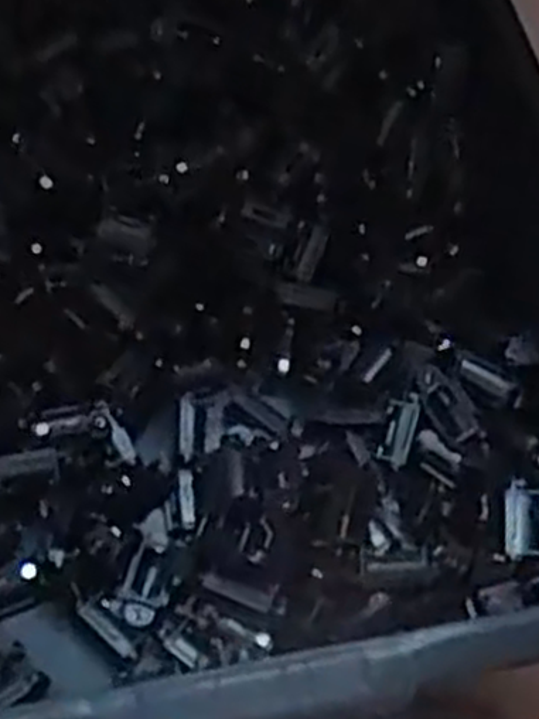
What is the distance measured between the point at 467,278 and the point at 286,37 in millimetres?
132

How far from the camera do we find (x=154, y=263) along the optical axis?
1.550 ft

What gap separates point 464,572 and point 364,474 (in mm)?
55

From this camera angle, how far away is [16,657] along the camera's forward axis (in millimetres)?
401

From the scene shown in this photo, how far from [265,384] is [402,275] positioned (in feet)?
0.258

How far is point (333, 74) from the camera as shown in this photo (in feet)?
1.570

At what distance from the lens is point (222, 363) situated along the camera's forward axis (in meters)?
0.470

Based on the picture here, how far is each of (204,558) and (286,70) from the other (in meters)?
0.220

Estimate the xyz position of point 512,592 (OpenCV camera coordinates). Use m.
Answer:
(0.088, 0.085, 0.401)

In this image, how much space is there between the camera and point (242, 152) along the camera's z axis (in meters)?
0.478

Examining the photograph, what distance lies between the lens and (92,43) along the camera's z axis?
1.566 feet

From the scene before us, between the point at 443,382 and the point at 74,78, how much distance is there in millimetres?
210

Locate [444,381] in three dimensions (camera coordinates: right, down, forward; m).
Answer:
(0.070, 0.009, 0.442)

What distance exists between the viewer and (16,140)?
47.7 cm

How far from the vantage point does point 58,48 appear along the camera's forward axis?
1.567ft

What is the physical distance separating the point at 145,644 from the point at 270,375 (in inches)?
5.06

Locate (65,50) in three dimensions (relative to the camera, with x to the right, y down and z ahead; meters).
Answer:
(-0.092, -0.139, 0.477)

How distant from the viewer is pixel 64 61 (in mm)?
477
